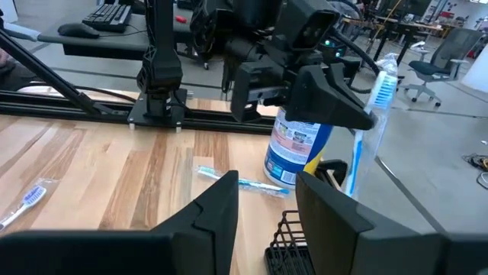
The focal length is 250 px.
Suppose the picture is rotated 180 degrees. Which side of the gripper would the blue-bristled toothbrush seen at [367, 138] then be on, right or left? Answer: left
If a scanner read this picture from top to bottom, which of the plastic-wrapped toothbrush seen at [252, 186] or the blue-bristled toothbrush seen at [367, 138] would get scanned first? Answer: the blue-bristled toothbrush
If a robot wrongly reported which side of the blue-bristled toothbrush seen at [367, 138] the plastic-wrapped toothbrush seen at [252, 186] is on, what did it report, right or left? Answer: right
